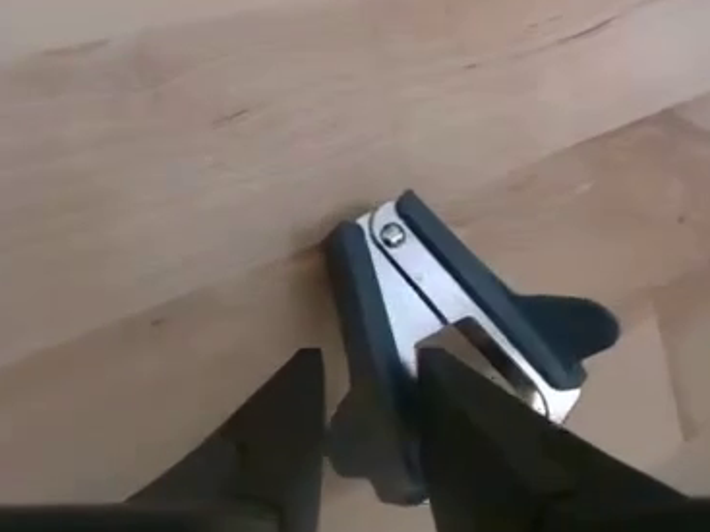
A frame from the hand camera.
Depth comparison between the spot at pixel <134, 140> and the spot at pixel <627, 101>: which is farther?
the spot at pixel <627, 101>
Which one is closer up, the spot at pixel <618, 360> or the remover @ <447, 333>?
the remover @ <447, 333>
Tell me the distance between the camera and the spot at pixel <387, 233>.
0.121 m
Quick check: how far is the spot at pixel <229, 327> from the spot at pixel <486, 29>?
0.094 m
